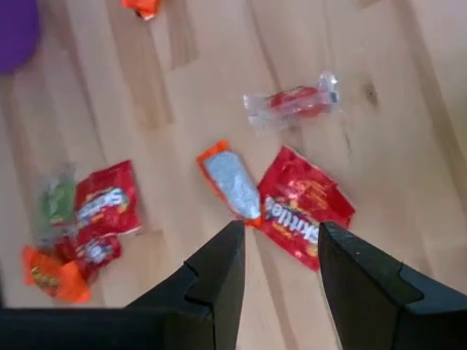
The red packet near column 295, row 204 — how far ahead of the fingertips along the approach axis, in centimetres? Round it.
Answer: 16 cm
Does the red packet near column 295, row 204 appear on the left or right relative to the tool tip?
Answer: right
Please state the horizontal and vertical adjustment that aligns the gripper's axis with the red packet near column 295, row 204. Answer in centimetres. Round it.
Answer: right 2 cm and down 6 cm
